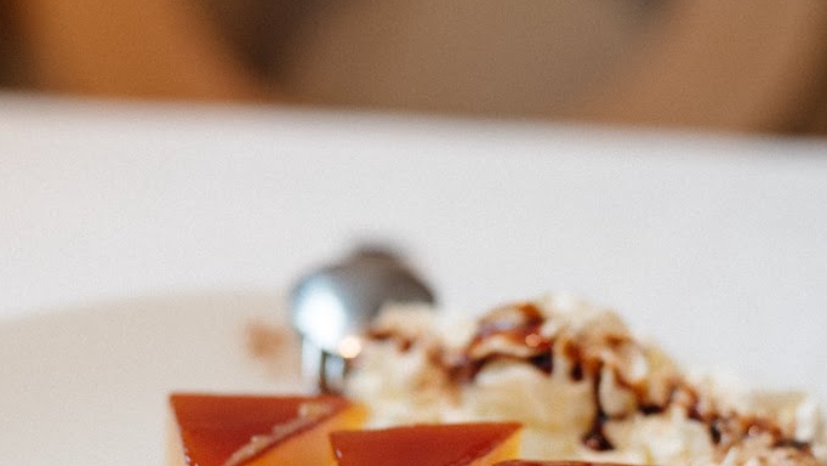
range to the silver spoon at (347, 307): 48.3 centimeters.
